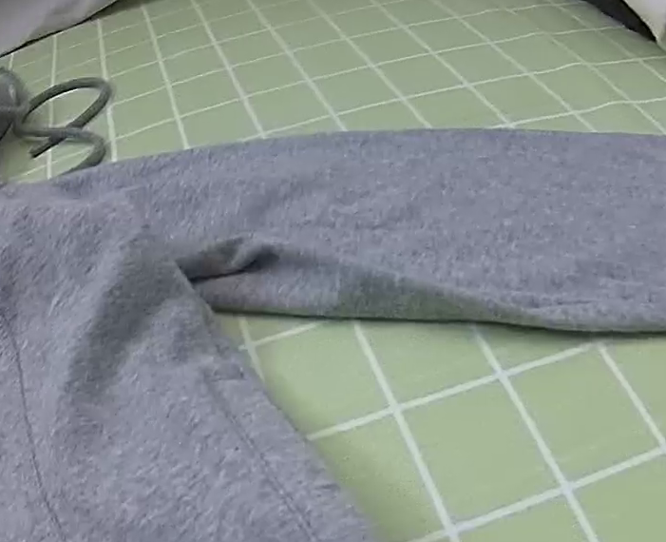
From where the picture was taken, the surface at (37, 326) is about 9.4 inches away.
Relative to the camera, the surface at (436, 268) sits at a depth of 10.6 inches.
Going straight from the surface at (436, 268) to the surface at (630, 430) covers 3.8 inches.
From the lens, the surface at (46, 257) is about 10.1 inches away.
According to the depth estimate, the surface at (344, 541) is 6.0 inches from the camera.
